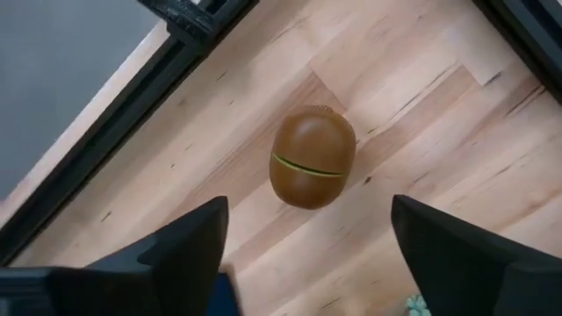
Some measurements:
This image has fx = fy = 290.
Question: In the camera's frame, what displacement brings the brown round kiwi-like fruit at 313,153 to where the black frame rail at 202,22 is? Give left/right, up/down and forward/back.
Answer: 6.9cm to the left, 8.4cm up and 1.7cm forward

Question: Is the brown round kiwi-like fruit at 313,153 too wide to fit in the gripper, which opens to 2cm? Write 1 for yes and 0 for no.
Answer: 1

